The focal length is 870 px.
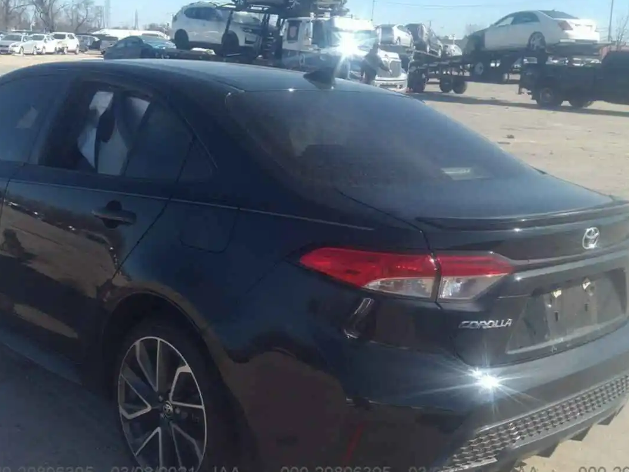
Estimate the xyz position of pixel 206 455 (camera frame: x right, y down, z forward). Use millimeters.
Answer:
(-400, 814, 3176)

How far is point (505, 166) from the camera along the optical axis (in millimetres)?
3831

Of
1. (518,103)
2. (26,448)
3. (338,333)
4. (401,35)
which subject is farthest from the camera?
(401,35)

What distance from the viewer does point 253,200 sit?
10.1 ft

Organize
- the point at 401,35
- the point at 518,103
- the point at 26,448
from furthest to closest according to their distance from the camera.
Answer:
the point at 401,35
the point at 518,103
the point at 26,448

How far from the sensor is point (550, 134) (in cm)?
1882

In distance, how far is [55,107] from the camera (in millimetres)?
4122

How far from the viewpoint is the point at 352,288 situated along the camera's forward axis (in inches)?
109

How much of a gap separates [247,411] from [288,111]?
50.4 inches

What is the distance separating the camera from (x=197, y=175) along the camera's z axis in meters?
3.32

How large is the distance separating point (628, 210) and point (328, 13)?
85.4 ft

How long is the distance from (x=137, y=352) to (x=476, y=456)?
1.39 meters

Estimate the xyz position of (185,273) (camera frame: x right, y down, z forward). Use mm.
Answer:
(-473, 136, 3153)

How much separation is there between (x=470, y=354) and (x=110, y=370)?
5.23 ft

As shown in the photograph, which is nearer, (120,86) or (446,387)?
(446,387)

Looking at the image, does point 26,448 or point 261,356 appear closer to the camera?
point 261,356

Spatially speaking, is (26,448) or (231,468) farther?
(26,448)

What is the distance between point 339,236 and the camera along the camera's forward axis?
285cm

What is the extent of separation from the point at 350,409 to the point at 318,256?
505 mm

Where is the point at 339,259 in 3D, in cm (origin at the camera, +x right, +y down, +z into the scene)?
(8, 8, 282)

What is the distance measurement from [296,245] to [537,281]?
32.5 inches

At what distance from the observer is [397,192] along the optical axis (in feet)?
10.3

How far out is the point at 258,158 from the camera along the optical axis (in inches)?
127
